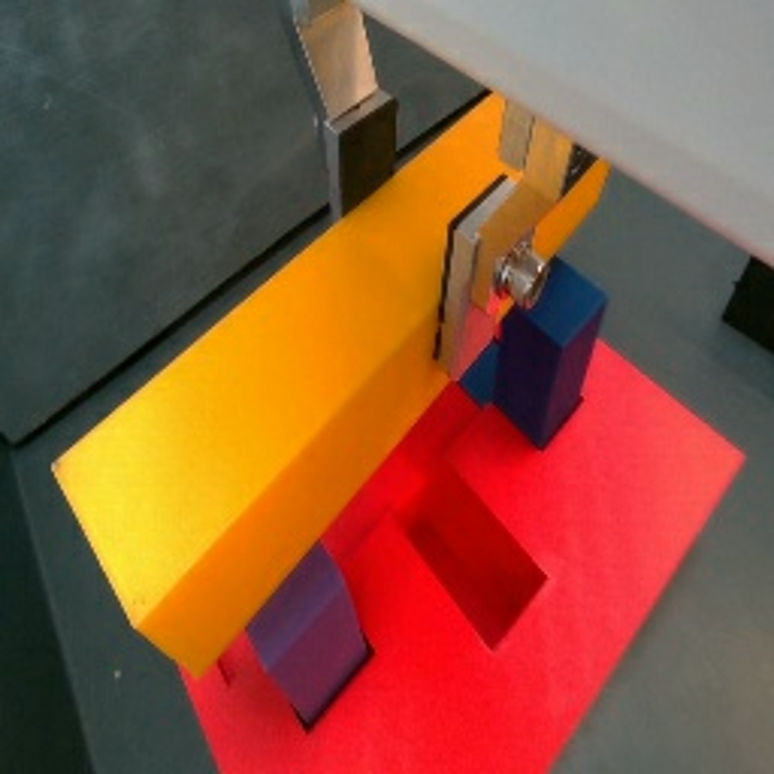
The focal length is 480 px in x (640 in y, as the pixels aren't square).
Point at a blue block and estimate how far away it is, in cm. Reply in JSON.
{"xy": [545, 352], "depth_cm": 18.8}
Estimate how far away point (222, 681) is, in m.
0.19
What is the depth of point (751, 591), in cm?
23.4
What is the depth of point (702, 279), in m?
0.34
